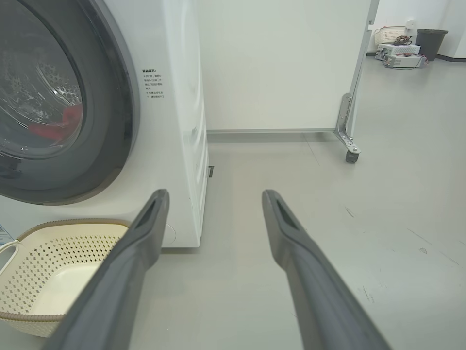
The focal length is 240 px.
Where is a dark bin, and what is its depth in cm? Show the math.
Pixel: (431, 42)
Endpoints: (417, 36), (439, 46)
Size in pixels = √((439 - 417)² + (46 - 36)²) = 24 px
Real size ≈ 20.8 cm
Depth = focal length · real size / size in pixels = 240 · 20.8 / 24 = 208.0 cm
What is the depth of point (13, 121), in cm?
48.2
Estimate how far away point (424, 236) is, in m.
0.594
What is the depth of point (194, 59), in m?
0.519
